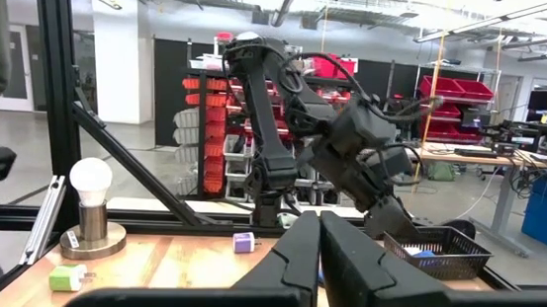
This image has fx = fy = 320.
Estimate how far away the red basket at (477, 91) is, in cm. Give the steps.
Physical size ≈ 43.9 cm
Edge pixels: (461, 88), (491, 92)
Size in pixels = √((491 − 461)² + (92 − 88)²) = 30 px
Depth = focal length × physical size / size in pixels = 320 × 43.9 / 30 = 468.3 cm
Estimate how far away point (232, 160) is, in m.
2.346
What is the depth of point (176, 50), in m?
3.600
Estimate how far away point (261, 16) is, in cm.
461.8
